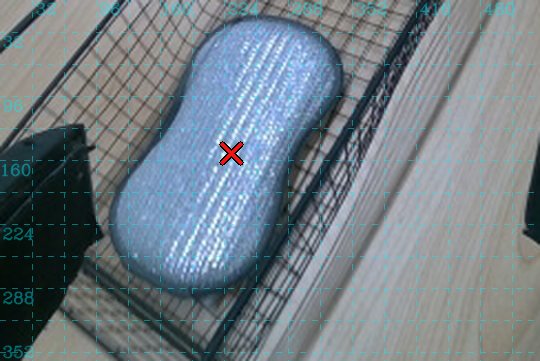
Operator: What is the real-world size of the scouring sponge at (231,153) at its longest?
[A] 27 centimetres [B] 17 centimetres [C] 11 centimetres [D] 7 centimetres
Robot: [B]
